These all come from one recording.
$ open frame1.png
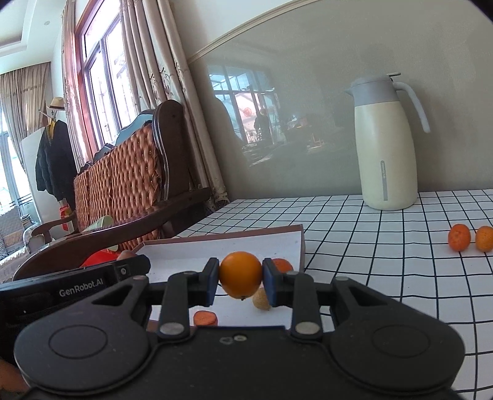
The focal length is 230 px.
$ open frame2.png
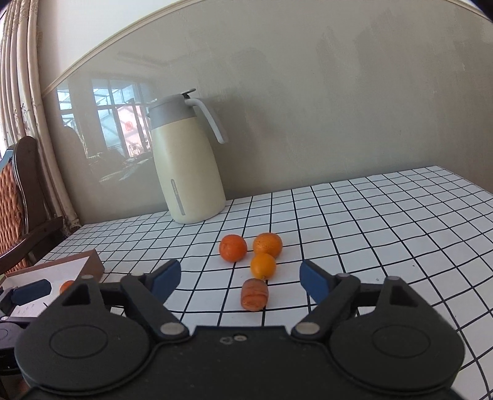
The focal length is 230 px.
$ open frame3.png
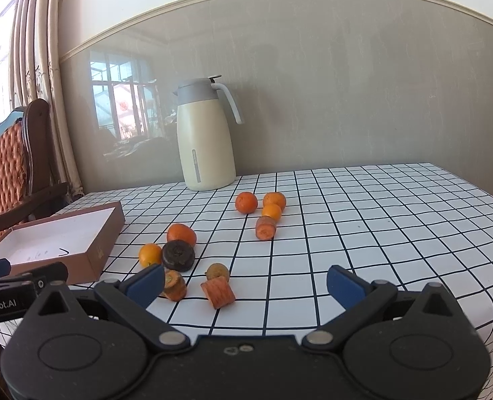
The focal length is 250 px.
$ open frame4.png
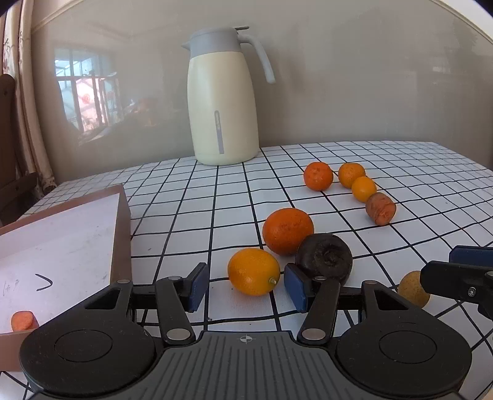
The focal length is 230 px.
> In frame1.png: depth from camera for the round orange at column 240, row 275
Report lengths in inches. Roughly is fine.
Looking through the camera, the round orange at column 240, row 275 is about 5 inches away.
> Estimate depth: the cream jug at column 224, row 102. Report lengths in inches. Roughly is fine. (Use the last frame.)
Relative to the camera, the cream jug at column 224, row 102 sits at a depth of 14 inches.
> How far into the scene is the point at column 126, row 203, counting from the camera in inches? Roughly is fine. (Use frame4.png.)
The estimated depth of the point at column 126, row 203 from the camera is 10 inches.
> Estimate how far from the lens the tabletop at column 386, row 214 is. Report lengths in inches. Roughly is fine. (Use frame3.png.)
The range from the camera to the tabletop at column 386, row 214 is 14 inches.
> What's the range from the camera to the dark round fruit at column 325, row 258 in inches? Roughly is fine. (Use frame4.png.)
The distance from the camera to the dark round fruit at column 325, row 258 comes out to 6 inches.
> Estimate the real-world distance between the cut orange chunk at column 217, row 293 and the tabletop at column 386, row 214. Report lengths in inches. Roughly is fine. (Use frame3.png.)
distance from the cut orange chunk at column 217, row 293 to the tabletop at column 386, row 214 is roughly 11 inches
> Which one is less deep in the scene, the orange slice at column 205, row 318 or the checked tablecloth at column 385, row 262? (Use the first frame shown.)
Measured from the camera, the closer of the orange slice at column 205, row 318 and the checked tablecloth at column 385, row 262 is the orange slice.
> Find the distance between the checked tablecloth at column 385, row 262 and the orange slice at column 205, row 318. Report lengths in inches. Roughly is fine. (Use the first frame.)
The checked tablecloth at column 385, row 262 and the orange slice at column 205, row 318 are 10 inches apart.
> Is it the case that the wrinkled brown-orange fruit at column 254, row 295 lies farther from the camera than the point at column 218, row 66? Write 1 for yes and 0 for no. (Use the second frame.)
0
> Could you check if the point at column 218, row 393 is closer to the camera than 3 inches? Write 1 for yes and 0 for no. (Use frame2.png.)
1
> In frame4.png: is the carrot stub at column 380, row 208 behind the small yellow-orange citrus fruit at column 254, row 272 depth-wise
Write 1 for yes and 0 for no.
1
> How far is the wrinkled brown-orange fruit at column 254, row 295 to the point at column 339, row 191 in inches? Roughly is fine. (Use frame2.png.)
Between the wrinkled brown-orange fruit at column 254, row 295 and the point at column 339, row 191, the distance is 13 inches.
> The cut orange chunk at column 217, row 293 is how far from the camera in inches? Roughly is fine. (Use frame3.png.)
The distance between the lens and the cut orange chunk at column 217, row 293 is 9 inches.
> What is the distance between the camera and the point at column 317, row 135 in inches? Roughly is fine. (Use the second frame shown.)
The point at column 317, row 135 sits 20 inches from the camera.
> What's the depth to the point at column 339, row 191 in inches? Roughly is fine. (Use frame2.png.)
The image puts the point at column 339, row 191 at a depth of 18 inches.
